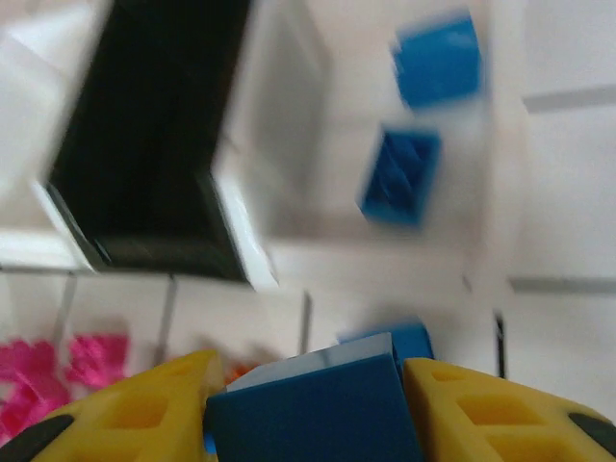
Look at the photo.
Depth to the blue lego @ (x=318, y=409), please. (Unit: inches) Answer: Maybe 2.5 inches.
